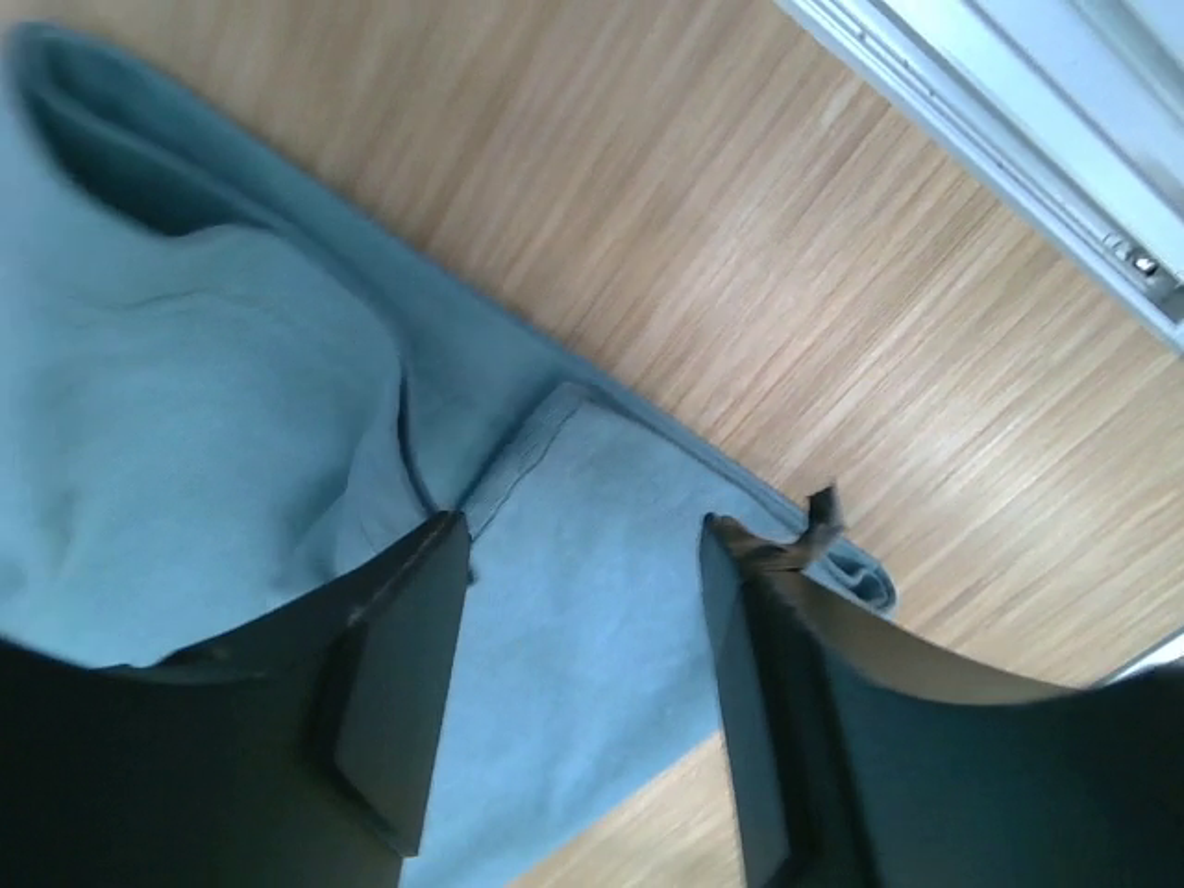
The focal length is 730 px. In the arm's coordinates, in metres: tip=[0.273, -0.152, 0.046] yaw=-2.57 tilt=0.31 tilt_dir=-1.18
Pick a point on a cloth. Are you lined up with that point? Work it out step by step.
Cloth: pixel (581, 692)
Where the gripper would land: (575, 443)
Error right in the picture: about 0.002 m
Error up in the picture: about -0.100 m
Picture right, in the arm's axes = (cos(yaw), sin(yaw)) = (cos(-2.57), sin(-2.57)) = (-0.841, -0.541)
Picture up, in the arm's axes = (-sin(yaw), cos(yaw)) = (0.541, -0.841)
Move = error right * picture right + error up * picture up = 0.002 * (-0.841, -0.541) + (-0.100) * (0.541, -0.841) = (-0.056, 0.083) m
Target = tip + move = (0.273, -0.152) + (-0.056, 0.083) = (0.217, -0.069) m
Distance to move = sqrt((-0.056)^2 + 0.083^2) = 0.100 m
Lined up (within 0.02 m)? 0.100 >= 0.02, so no
